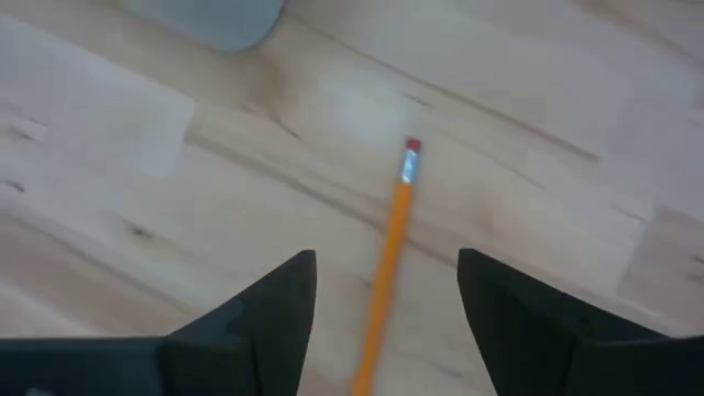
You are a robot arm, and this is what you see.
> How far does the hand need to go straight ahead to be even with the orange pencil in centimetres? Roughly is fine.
roughly 5 centimetres
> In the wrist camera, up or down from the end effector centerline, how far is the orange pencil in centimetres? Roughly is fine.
down by 5 centimetres
